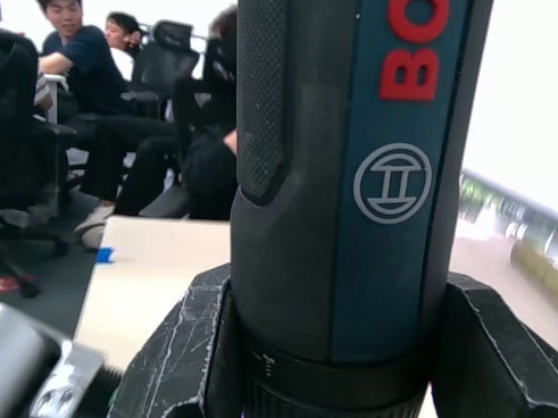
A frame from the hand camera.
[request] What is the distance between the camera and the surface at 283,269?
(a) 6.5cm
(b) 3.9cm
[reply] a
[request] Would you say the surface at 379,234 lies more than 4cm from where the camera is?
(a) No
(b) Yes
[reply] b
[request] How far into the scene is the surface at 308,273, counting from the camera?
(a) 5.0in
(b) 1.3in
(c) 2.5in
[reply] c
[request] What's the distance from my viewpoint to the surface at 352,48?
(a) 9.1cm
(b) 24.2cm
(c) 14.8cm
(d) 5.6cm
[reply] d
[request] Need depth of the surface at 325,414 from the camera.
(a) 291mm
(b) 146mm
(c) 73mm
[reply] c
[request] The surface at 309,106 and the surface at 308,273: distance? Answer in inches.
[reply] 0.9in
